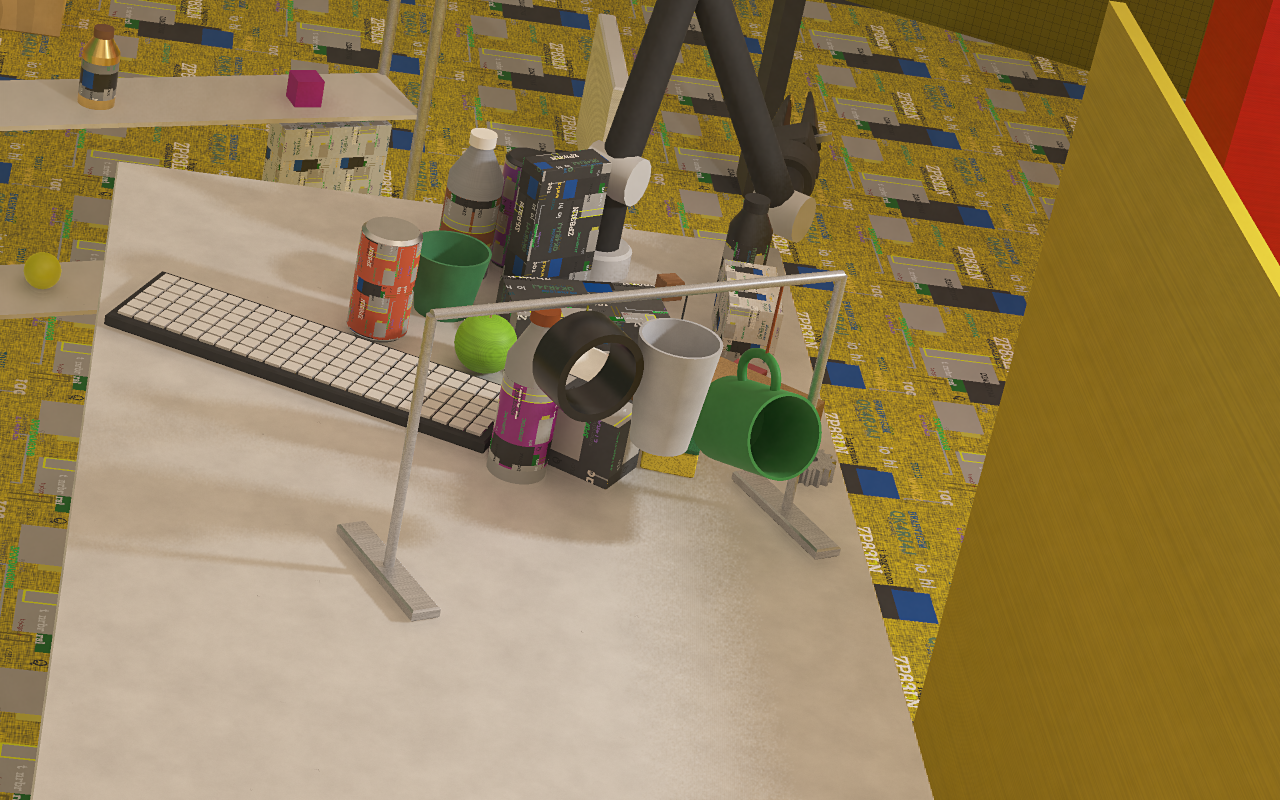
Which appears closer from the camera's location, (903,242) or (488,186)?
(488,186)

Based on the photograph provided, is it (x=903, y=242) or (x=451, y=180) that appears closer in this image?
(x=451, y=180)

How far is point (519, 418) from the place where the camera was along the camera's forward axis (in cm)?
318.6

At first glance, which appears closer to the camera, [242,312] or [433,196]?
[242,312]

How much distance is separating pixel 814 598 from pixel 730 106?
76.9 cm

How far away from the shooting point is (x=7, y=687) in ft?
13.037

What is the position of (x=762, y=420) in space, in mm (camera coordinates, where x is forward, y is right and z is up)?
(3222, 123, -21)

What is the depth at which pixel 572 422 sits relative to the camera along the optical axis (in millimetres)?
3234

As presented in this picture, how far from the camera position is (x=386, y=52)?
199.15 inches

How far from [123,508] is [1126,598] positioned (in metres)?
1.080

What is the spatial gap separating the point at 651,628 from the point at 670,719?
0.495 ft

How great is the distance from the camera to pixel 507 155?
11.825ft

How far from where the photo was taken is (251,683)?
2.821 m

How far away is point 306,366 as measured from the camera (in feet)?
10.903

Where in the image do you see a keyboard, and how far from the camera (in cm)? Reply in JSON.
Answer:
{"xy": [309, 358], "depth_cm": 333.7}

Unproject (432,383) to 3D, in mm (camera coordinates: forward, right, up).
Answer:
(3339, -217, 17)

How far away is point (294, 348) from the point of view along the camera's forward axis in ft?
10.991

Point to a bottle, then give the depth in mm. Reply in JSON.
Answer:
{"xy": [523, 411], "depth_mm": 3182}

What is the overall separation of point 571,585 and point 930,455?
1982mm
